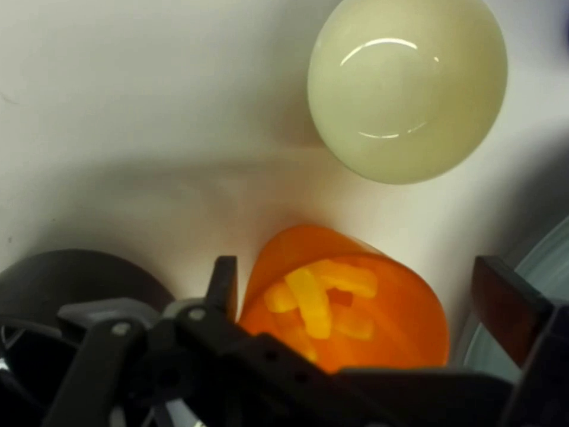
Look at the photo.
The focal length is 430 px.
**camera to pixel <13, 193> distance pls
[1] 67.6 centimetres
[2] 20.2 centimetres
[3] 36.9 centimetres**
[2]

**Is the bowl at <408, 95> nearer the camera than the pot at <64, 281> is?
[1] No
[2] Yes**
[1]

**What distance separates pixel <377, 356> from the camera?
[1] 17.4 centimetres
[2] 35.2 centimetres**
[1]

**Can you tell how far pixel <487, 127> is from the camera?
[1] 18.0 centimetres
[2] 149.4 centimetres
[3] 36.4 centimetres
[4] 73.8 centimetres**
[1]

**What's the range from the camera to pixel <511, 258>?
[1] 14.5 centimetres
[2] 9.0 centimetres
[3] 23.3 centimetres
[4] 5.6 centimetres**
[3]

